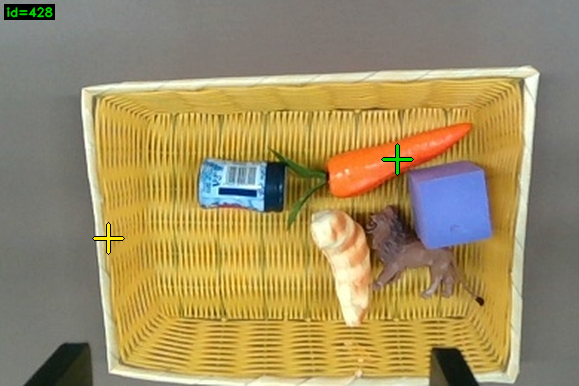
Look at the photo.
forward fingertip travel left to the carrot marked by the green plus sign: 0.370 m
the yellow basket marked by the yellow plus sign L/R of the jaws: left
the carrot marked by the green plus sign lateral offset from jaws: right by 0.099 m
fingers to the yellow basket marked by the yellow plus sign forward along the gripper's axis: 0.363 m
